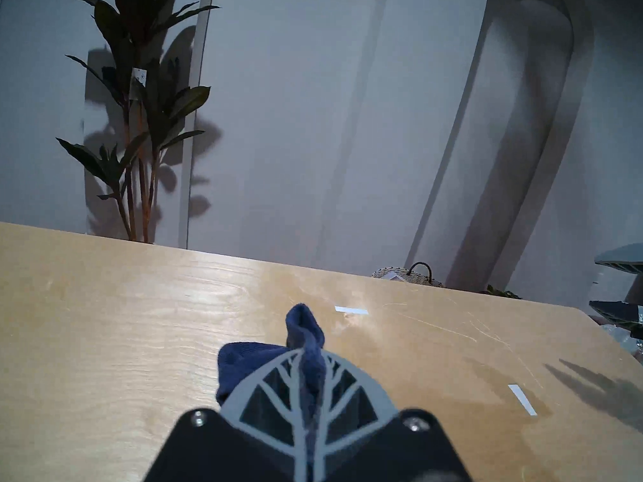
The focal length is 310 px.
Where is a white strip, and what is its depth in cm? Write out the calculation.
Position in the image: (515, 388)
Endpoints: (512, 384), (535, 415)
Span in pixels = √((535 − 512)² + (415 − 384)²) = 39 px
Real span ≈ 4.0 cm
Distance = focal length × real span ÷ span in pixels = 310 × 4.0 ÷ 39 = 31.8 cm
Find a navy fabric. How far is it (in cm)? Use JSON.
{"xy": [242, 357], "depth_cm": 26.0}
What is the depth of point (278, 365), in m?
0.111
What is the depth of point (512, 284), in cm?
201.8
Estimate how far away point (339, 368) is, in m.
0.108
